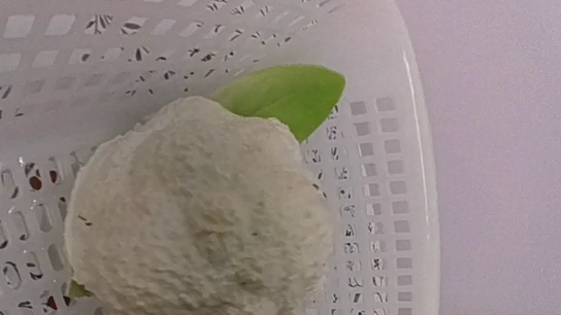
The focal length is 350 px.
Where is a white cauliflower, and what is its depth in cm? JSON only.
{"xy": [200, 230], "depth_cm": 9.4}
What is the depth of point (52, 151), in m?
0.120
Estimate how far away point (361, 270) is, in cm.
18.2
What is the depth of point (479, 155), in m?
0.297
